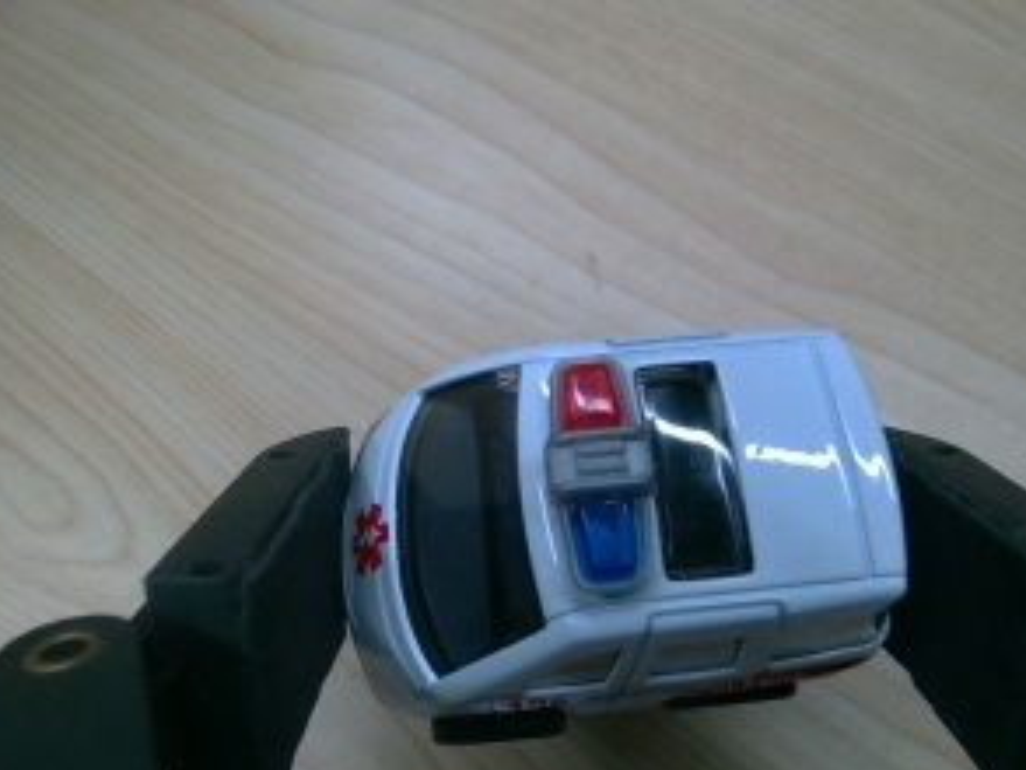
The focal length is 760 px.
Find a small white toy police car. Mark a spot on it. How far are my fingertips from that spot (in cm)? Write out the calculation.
Where the fingertips would meet: at (594, 477), depth ~ 11.2 cm
Small white toy police car: at (625, 551), depth ~ 7.2 cm
Forward = object depth - fingertip depth = 7.2 - 11.2 = -4.0 cm
Right of the fingertips ~ 0.0 cm
Down from the fingertips ~ 0.4 cm
Total distance = sqrt(forward**2 + right**2 + down**2) = sqrt((-4.0)**2 + 0.0**2 + 0.4**2) = 4.0 cm
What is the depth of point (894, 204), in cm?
16.7
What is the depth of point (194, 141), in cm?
17.5
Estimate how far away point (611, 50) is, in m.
0.184
